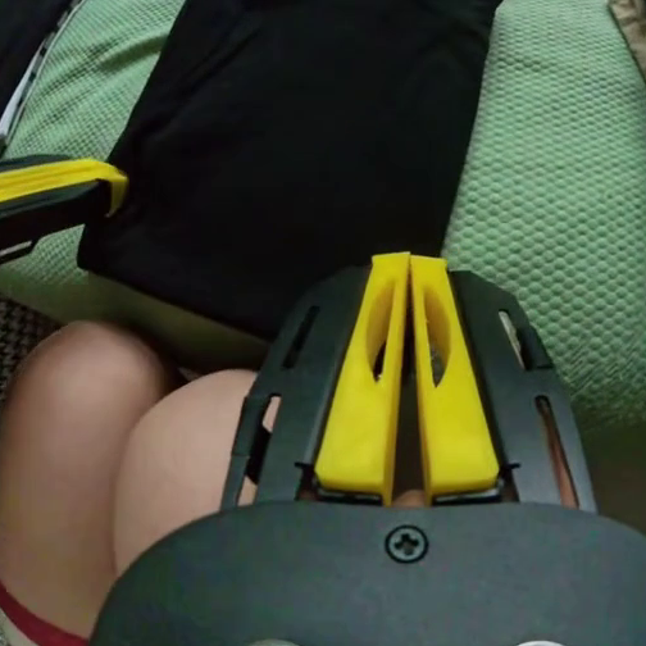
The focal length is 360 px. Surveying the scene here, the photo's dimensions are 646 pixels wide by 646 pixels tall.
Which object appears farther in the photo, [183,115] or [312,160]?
[183,115]

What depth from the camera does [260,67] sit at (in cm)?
21.8

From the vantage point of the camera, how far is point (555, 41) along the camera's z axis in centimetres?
17.3

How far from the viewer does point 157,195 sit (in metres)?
0.226

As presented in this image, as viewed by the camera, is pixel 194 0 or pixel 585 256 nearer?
pixel 585 256

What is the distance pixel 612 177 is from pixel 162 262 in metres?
0.288

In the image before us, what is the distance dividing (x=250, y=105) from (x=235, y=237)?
0.097 metres

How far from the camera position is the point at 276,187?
0.671 ft

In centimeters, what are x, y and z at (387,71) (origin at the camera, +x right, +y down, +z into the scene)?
(3.5, -16.9, 20.0)

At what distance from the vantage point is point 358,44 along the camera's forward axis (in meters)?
0.205

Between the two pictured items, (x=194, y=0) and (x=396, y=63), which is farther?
(x=194, y=0)

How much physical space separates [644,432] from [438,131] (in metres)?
0.233

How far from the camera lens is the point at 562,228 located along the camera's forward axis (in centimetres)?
16.2

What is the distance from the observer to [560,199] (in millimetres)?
163

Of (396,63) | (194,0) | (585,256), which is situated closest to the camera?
(585,256)

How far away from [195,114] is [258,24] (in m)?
0.086

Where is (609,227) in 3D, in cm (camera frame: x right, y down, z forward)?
(16.1, -5.2, 15.3)

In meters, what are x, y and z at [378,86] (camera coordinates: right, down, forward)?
(0.029, -0.154, 0.200)

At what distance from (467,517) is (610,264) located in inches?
7.16

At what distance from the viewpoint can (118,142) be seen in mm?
242

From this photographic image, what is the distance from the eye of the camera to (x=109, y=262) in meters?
0.232

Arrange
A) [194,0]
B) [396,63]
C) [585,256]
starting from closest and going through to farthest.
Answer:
[585,256] < [396,63] < [194,0]

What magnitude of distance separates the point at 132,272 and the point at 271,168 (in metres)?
0.114
